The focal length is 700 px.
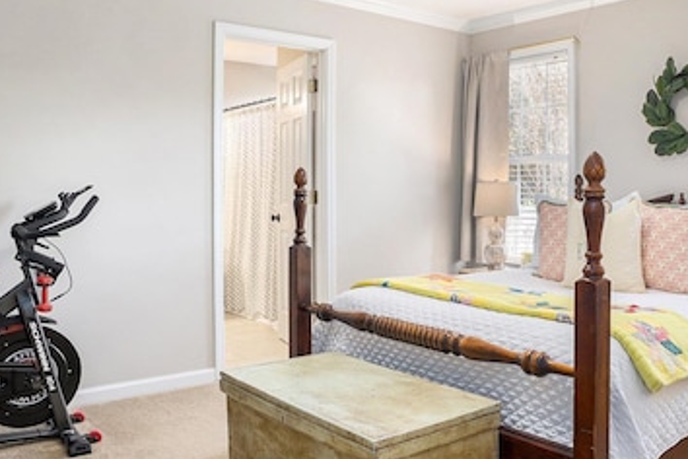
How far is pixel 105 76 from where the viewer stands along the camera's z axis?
13.2ft

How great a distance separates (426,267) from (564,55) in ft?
6.24

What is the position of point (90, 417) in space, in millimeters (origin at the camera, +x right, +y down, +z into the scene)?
(-1293, 967, 3904)

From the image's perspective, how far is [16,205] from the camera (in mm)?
3856

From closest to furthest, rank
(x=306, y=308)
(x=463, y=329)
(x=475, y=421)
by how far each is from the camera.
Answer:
1. (x=475, y=421)
2. (x=463, y=329)
3. (x=306, y=308)

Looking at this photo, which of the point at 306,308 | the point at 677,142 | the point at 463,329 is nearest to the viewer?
the point at 463,329

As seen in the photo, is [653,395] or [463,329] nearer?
[653,395]

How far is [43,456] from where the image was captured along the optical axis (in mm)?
3377

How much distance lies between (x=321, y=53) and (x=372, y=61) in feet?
1.31

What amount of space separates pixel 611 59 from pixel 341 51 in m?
1.87

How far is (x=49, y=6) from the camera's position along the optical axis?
12.7ft

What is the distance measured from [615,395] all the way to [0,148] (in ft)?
10.5

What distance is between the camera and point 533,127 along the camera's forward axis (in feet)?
16.7

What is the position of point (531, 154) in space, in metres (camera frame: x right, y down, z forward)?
(1.42, -0.57, 5.10)

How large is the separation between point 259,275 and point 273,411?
3.96 metres

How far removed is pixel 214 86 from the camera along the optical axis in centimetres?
437

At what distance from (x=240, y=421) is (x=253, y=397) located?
0.20 meters

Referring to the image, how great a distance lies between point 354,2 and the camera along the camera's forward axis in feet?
16.0

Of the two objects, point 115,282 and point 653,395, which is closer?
point 653,395

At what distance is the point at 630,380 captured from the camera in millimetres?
2133

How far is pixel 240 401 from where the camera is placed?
2.65m

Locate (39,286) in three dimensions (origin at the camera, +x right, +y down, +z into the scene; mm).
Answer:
(-1434, 267, 3603)

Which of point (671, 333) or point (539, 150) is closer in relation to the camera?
point (671, 333)
